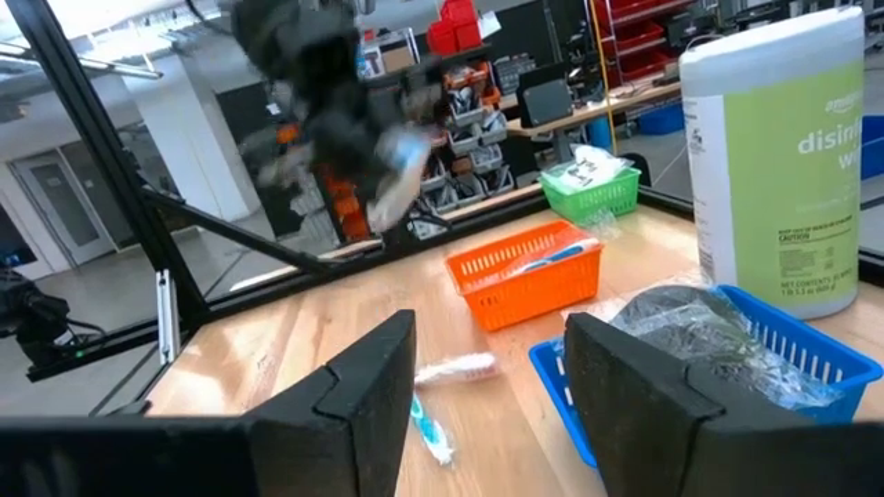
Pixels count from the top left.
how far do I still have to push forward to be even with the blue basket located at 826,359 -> 10.8 cm
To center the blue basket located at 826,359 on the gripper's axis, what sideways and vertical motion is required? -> 19.5 cm to the right, then 8.3 cm down
